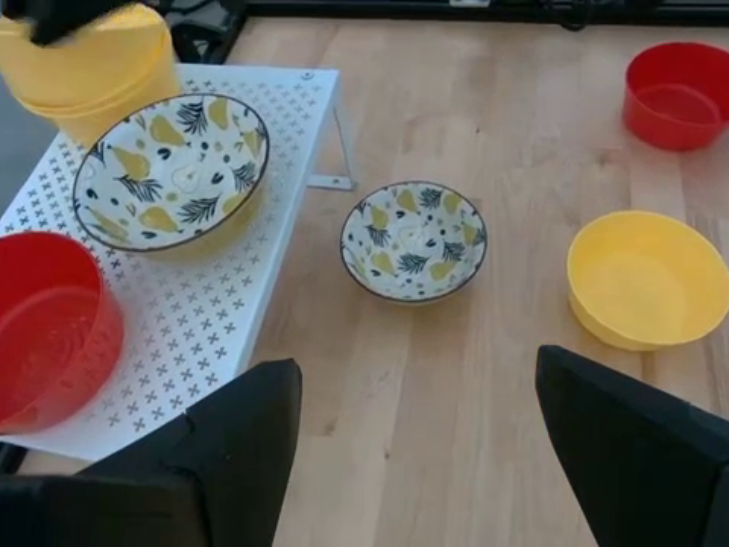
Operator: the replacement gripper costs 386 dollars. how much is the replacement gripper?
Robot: 386 dollars
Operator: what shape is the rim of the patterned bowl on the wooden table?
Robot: round
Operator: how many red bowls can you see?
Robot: there are two red bowls.
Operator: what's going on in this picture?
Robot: a gripper is held over a wooden table with plain and patterned bowls, some of them sitting on a white perforated metal shelf.
Operator: Relative to where the hand is now, is the yellow bowl at (79,61) left or right?
Robot: That's left.
